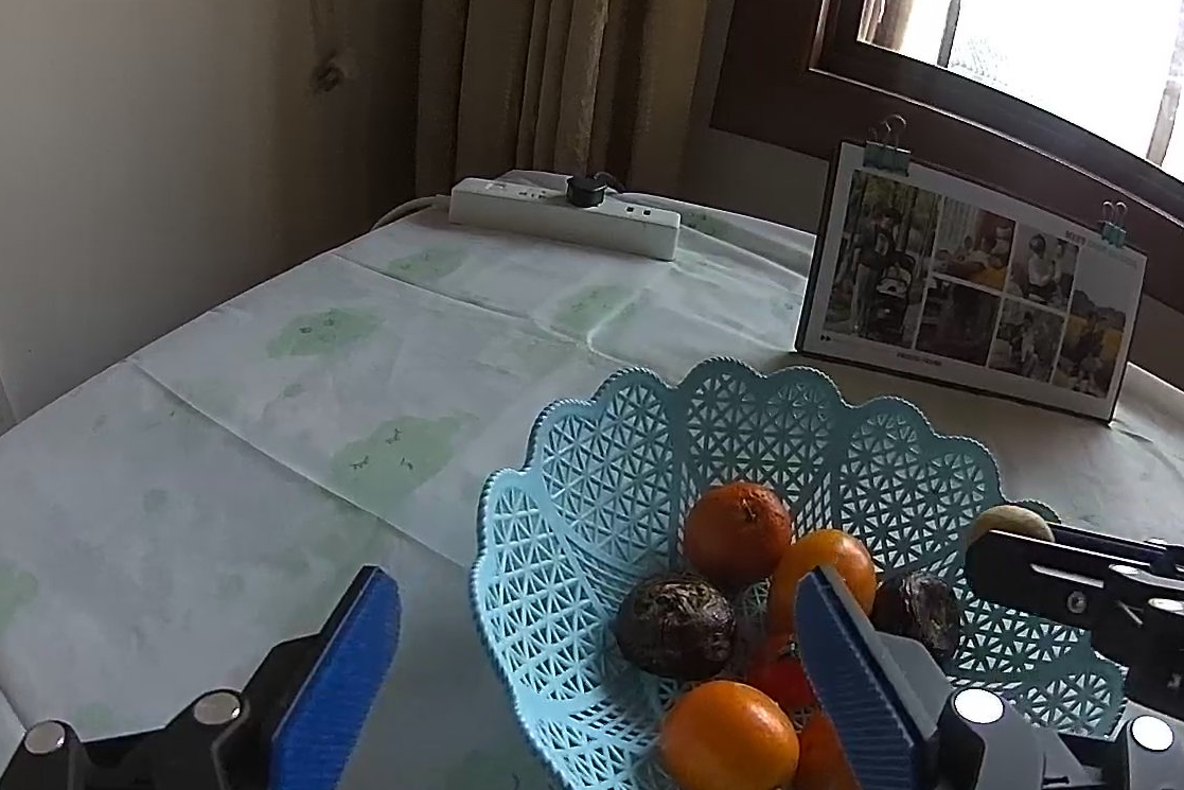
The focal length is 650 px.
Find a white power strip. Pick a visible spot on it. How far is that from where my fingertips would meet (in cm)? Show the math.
Where the fingertips would meet: at (591, 578), depth ≈ 13.1 cm
White power strip: at (495, 204), depth ≈ 50.5 cm
Ahead = object depth − fingertip depth = 50.5 − 13.1 = 37.4 cm
Right of the fingertips ≈ -7.8 cm
Down from the fingertips ≈ -20.0 cm
Straight-line distance = √(ahead² + right² + down²) = √(37.4² + (-7.8)² + (-20.0)²) = 43.1 cm
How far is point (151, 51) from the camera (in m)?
0.452
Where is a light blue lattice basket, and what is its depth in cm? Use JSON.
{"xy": [607, 481], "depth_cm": 23.6}
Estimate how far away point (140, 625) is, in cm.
17.7
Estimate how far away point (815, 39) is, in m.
0.733
